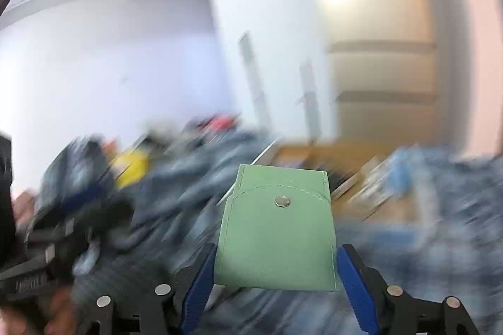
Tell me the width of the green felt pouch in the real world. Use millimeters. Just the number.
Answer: 70
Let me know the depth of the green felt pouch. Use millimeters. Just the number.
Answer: 124
